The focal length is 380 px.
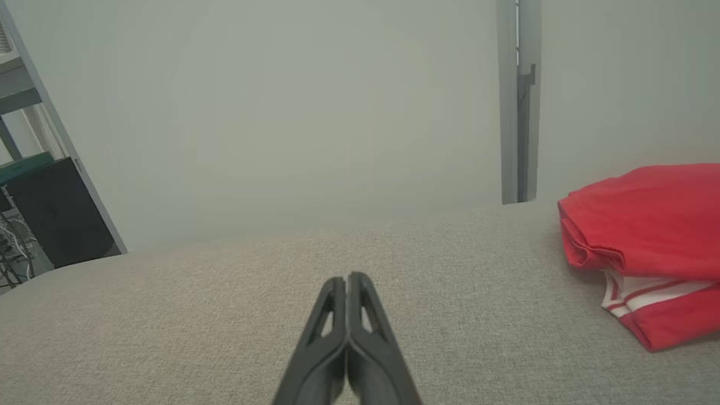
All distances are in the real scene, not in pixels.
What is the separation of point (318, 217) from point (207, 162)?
0.913 ft

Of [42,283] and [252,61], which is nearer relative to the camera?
[42,283]

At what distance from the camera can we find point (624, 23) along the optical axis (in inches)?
26.42

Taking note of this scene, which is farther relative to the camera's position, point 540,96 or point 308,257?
point 540,96

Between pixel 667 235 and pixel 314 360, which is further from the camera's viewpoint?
pixel 667 235

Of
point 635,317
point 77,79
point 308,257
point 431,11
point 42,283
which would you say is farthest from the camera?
point 77,79

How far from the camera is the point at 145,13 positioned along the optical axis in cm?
75.5

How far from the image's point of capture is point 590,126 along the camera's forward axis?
2.414ft

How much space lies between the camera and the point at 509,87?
733mm

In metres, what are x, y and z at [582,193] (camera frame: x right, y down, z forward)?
(0.211, -0.008, 0.368)

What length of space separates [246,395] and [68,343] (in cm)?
25.1

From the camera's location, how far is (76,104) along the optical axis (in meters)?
0.841

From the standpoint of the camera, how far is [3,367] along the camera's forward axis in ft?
1.122

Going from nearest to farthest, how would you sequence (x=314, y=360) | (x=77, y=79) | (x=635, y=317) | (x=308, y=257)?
1. (x=314, y=360)
2. (x=635, y=317)
3. (x=308, y=257)
4. (x=77, y=79)

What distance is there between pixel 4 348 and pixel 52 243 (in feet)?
4.223

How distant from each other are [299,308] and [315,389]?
283 millimetres

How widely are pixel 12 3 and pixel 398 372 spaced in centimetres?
110.8

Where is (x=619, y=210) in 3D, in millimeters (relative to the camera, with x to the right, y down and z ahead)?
(220, 8, 327)

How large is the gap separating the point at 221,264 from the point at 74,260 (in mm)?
1454

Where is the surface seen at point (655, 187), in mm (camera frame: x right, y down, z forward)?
(248, -12, 325)

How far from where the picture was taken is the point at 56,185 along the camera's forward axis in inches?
58.33

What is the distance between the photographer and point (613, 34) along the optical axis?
2.230ft

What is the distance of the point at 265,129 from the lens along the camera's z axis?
2.662 feet
